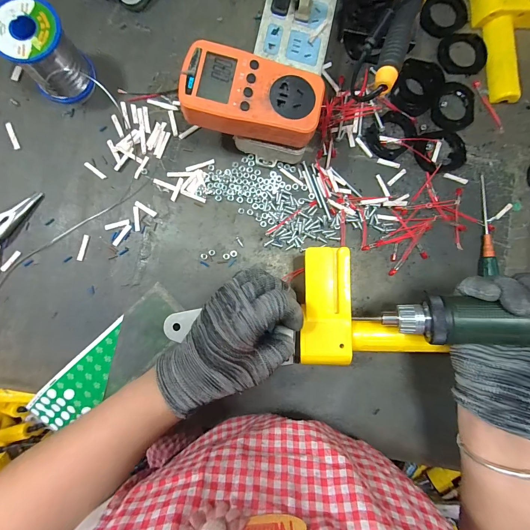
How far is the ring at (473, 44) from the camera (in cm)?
35.3
